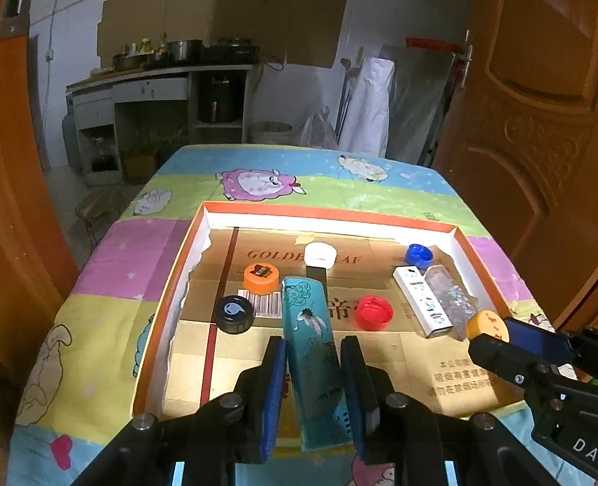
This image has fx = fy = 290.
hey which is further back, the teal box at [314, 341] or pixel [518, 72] Pixel [518, 72]
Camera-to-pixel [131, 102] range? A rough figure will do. Around 5 feet
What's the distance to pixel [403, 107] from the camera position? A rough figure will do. Around 5 feet
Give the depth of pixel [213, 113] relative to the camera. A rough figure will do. Around 5 feet
